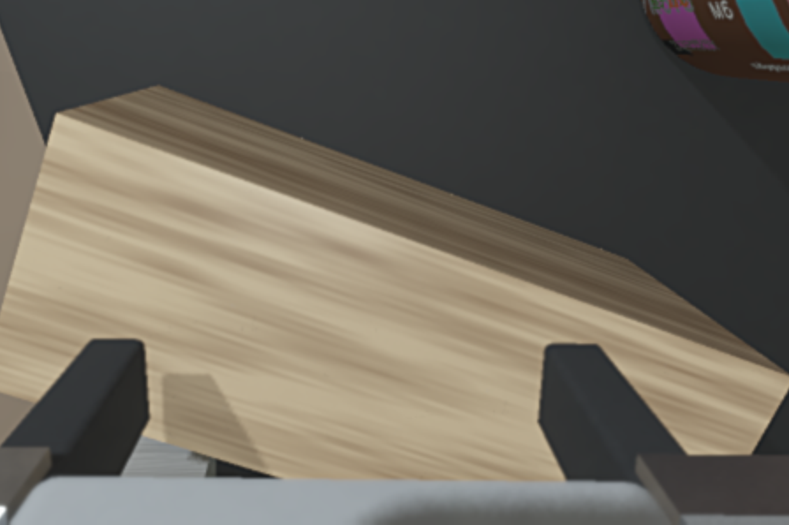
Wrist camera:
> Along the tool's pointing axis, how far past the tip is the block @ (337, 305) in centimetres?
approx. 1.5 cm
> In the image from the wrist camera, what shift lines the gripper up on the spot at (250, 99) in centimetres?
2.7 cm to the left, 3.8 cm up
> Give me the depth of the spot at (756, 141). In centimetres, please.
approx. 19.8 cm
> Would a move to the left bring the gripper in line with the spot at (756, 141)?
no
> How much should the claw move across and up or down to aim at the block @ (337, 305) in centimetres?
0.1 cm to the left, 0.7 cm up
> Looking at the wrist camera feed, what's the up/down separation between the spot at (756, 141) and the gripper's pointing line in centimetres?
2.5 cm up
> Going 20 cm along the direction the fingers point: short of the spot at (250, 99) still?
no
